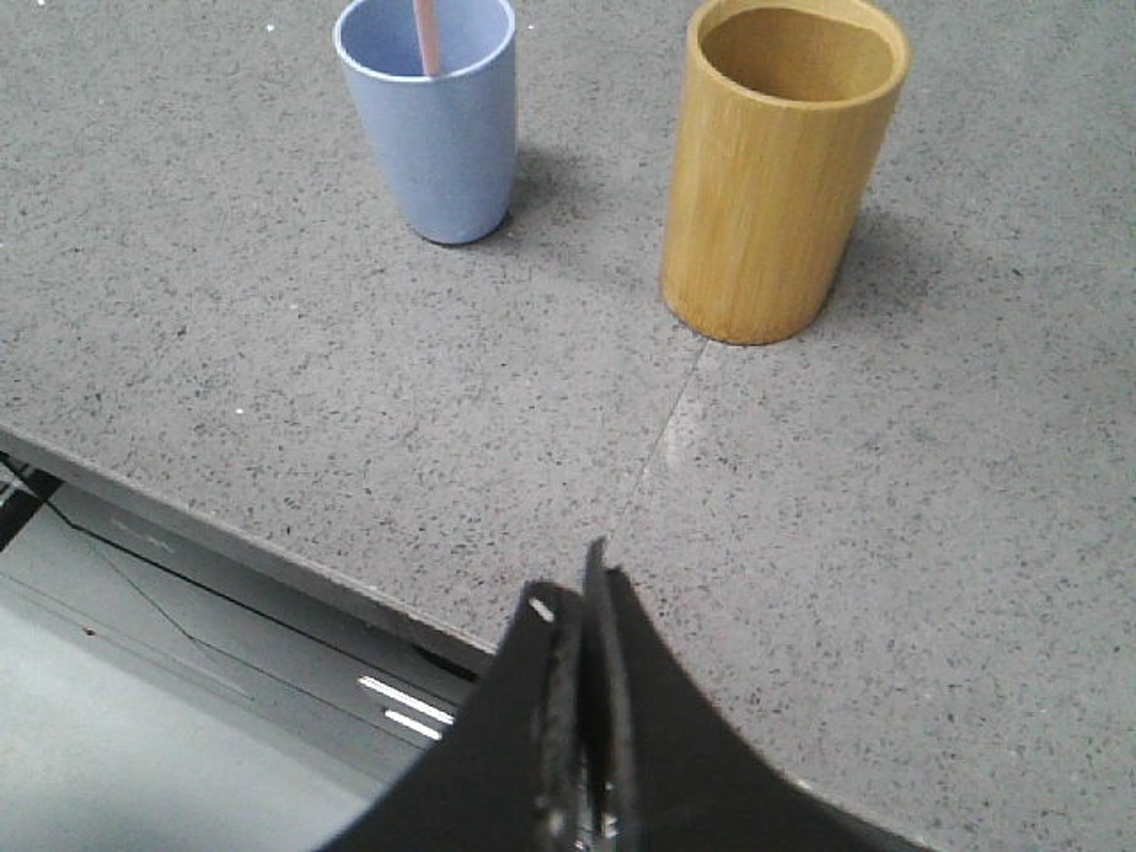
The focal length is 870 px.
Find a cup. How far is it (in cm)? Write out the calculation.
Location: (439, 132)
Edge pixels: (362, 121), (515, 121)
Size in pixels = 515 - 362 = 153 px
Physical size ≈ 6.9 cm
Distance from the camera = focal length · physical size / size in pixels = 870 · 6.9 / 153 = 39.2 cm
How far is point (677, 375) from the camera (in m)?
0.401
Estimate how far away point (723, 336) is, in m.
0.406
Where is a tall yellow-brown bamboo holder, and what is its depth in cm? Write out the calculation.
Location: (794, 80)
Edge pixels: (675, 158), (867, 179)
Size in pixels = √((867 - 675)² + (179 - 158)²) = 193 px
Physical size ≈ 7.5 cm
Distance from the camera = focal length · physical size / size in pixels = 870 · 7.5 / 193 = 33.8 cm
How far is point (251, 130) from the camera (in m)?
0.511
